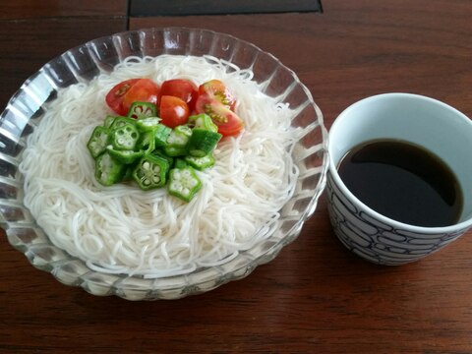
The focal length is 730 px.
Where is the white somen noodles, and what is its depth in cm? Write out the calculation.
Pixel: (157, 212)
Endpoints: (26, 193), (293, 165)
Size in pixels = sqrt((293 - 26)^2 + (193 - 165)^2) = 268 px
Physical size: about 15.1 cm
Depth = focal length * physical size / size in pixels = 730 * 15.1 / 268 = 41.1 cm
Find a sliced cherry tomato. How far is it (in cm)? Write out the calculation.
Pixel: (219, 115)
Endpoints: (199, 97), (240, 131)
Size in pixels = sqrt((240 - 199)^2 + (131 - 97)^2) = 53 px
Physical size: about 3.1 cm
Depth = focal length * physical size / size in pixels = 730 * 3.1 / 53 = 42.7 cm
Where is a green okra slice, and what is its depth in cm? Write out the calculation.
Pixel: (150, 172)
Endpoints: (138, 185), (164, 159)
Size in pixels = sqrt((164 - 138)^2 + (185 - 159)^2) = 37 px
Physical size: about 2.0 cm
Depth = focal length * physical size / size in pixels = 730 * 2.0 / 37 = 39.5 cm
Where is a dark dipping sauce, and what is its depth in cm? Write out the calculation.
Pixel: (403, 183)
Endpoints: (343, 157), (461, 207)
Size in pixels = sqrt((461 - 343)^2 + (207 - 157)^2) = 128 px
Physical size: about 7.3 cm
Depth = focal length * physical size / size in pixels = 730 * 7.3 / 128 = 41.6 cm
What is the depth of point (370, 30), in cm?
54.9
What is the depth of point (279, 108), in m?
0.456
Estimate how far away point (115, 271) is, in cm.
38.0
